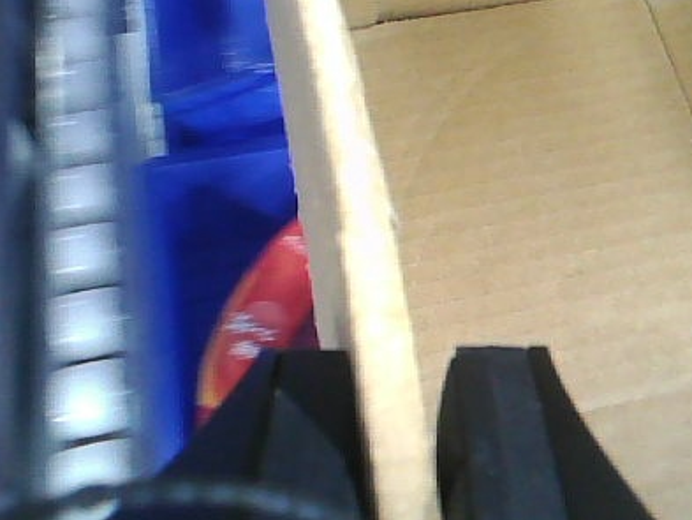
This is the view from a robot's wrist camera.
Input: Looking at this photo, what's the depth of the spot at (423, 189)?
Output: I'd estimate 32.0 centimeters.
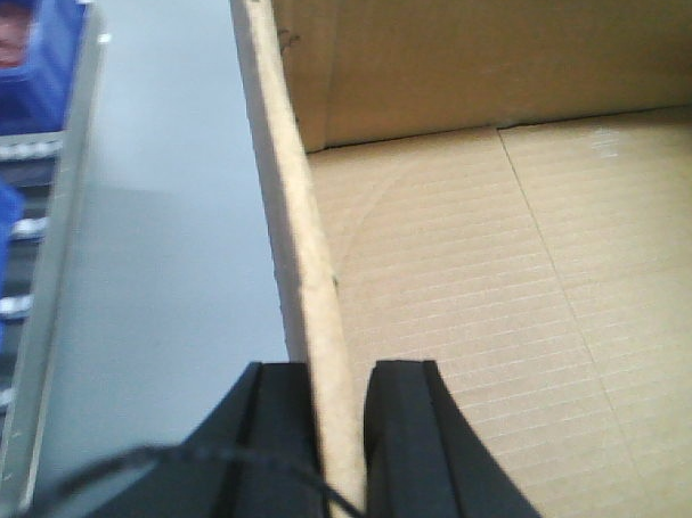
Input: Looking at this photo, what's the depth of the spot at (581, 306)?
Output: I'd estimate 30.7 centimeters.
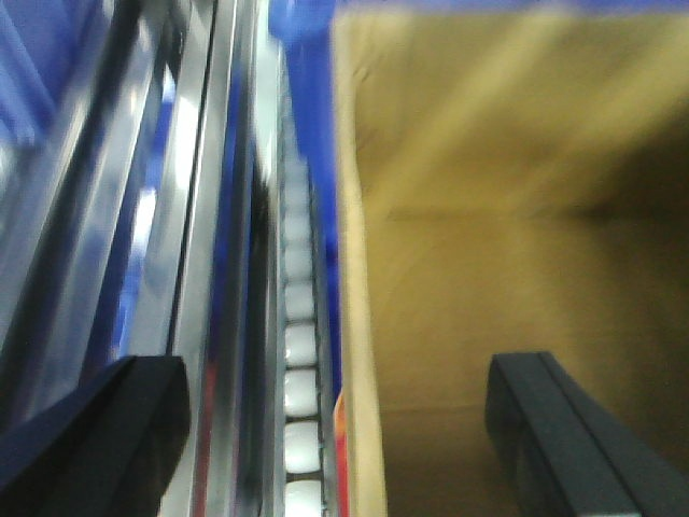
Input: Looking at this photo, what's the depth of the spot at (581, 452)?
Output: I'd estimate 7.9 centimeters.
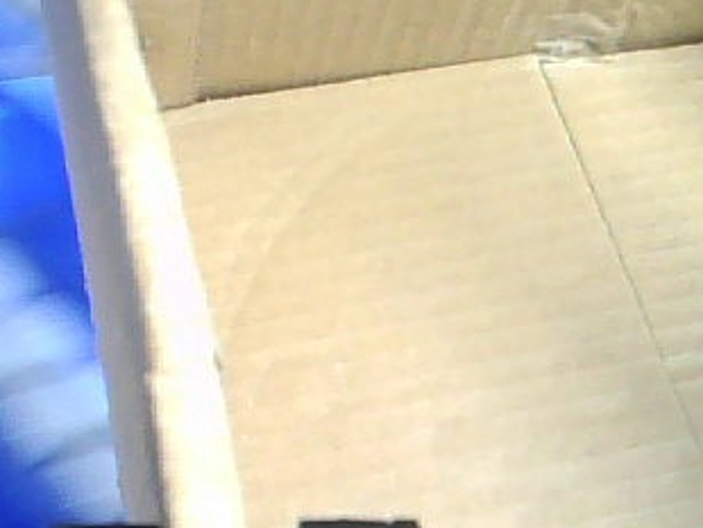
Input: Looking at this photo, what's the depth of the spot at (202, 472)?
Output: I'd estimate 9.9 centimeters.
